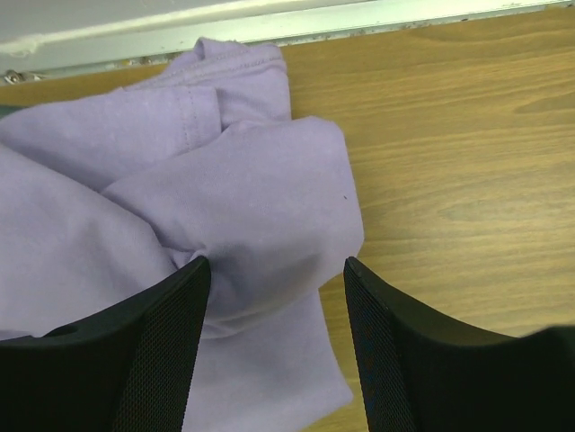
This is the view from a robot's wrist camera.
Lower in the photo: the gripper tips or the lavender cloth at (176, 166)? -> the gripper tips
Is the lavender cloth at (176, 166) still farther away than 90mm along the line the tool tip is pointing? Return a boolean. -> false
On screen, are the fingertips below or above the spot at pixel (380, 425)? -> above
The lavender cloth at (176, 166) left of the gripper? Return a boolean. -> true
